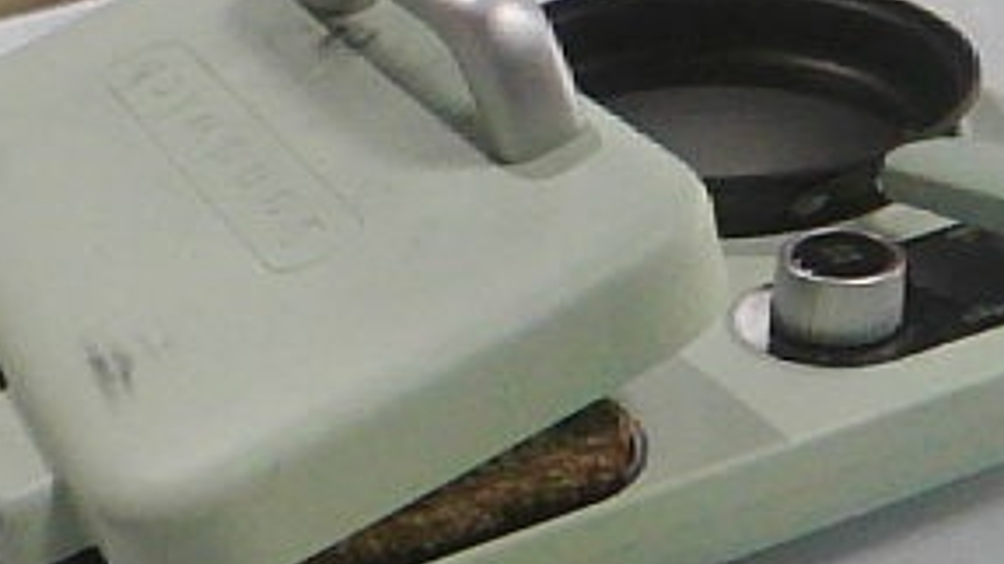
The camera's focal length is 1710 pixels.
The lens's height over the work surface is thirty-one centimetres.
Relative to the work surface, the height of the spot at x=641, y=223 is thirteen centimetres.
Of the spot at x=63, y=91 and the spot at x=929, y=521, the spot at x=929, y=521 is lower.
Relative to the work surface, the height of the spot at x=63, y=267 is ten centimetres.
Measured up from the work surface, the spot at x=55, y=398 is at nine centimetres.
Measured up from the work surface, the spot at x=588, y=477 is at six centimetres.
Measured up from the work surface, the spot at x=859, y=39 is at seven centimetres.
